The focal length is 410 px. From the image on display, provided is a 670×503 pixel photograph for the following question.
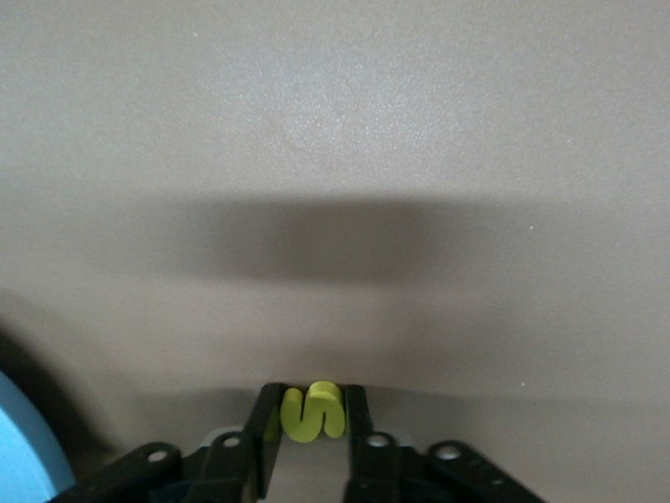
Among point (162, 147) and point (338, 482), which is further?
point (338, 482)

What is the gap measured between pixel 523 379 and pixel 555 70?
0.107 metres

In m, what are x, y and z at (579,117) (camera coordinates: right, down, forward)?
(0.079, -0.045, 0.131)

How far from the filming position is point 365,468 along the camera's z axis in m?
0.101

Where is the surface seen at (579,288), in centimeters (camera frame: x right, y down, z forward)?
(8.5, 1.1, 14.2)

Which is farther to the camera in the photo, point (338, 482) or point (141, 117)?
point (338, 482)

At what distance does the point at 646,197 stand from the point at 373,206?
3.62 inches

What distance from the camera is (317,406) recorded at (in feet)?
0.484

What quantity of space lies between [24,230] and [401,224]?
13.6 centimetres

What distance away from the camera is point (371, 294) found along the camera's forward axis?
146 mm

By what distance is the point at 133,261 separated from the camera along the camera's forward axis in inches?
5.80

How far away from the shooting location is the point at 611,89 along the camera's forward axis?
0.129 m

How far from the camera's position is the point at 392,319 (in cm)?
14.7

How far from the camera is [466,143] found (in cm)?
13.4

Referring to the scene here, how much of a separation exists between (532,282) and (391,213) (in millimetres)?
56

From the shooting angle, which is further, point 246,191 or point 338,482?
point 338,482

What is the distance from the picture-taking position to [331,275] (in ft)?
0.476

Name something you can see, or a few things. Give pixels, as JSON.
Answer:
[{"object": "blue plate", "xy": [22, 451]}]
